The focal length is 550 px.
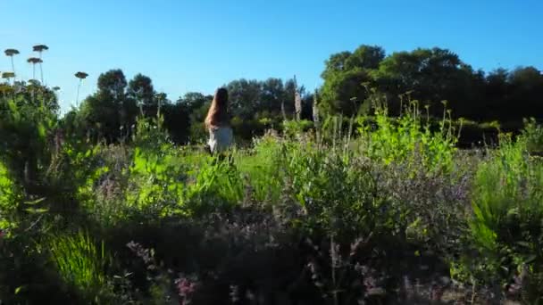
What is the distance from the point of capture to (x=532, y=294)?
238cm

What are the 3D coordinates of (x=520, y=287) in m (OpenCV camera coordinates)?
(1.05, 0.57, 2.33)

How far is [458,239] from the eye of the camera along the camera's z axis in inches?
111

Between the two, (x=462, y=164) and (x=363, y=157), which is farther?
(x=462, y=164)

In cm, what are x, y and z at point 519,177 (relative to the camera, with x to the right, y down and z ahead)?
(145, 14, 323)

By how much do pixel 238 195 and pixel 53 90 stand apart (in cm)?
179

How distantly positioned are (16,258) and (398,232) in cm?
195

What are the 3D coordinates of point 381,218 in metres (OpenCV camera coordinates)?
(0.61, 0.36, 3.05)

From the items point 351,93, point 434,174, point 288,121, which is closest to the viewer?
point 434,174

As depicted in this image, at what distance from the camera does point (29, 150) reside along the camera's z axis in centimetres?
308

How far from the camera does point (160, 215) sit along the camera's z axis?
3.49m

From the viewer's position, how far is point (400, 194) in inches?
130

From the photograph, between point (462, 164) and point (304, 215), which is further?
point (462, 164)

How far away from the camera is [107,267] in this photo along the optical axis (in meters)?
2.86

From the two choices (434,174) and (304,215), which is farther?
(434,174)

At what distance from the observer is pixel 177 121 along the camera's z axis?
136ft

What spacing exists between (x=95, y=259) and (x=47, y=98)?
2.21 metres

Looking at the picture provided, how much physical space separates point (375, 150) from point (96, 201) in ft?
8.26

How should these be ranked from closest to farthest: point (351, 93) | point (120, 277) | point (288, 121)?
point (120, 277), point (288, 121), point (351, 93)

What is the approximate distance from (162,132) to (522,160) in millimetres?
3060

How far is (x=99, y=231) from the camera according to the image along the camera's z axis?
3.10 meters

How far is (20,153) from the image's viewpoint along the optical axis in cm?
307

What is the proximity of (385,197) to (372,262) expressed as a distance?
421 mm
